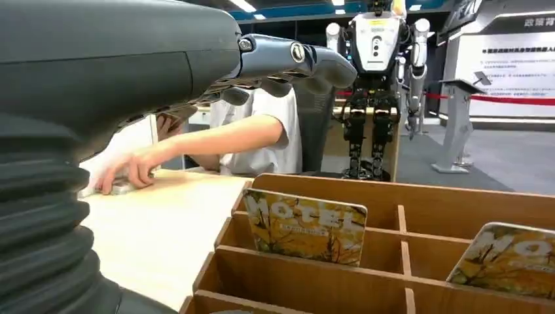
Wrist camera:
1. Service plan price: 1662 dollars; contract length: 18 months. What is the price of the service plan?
The service plan costs 1662 dollars.
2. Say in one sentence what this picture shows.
A black robotic hand reaches out above a table beside a brown divided box with cards in it, while a person sits nearby and a humanoid robot stands in the background.
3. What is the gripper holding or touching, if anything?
Nothing visible
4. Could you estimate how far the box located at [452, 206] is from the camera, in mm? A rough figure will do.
Maybe 155 millimeters.
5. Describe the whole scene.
A black robotic hand extends from the left over a light tabletop, next to a brown compartment box holding cards printed with the word HOTEL. Behind the table, a person in a light short-sleeved top rests an arm on the surface. Farther back, a white and black humanoid robot stands in an indoor space with a large display panel and a red barrier strap.
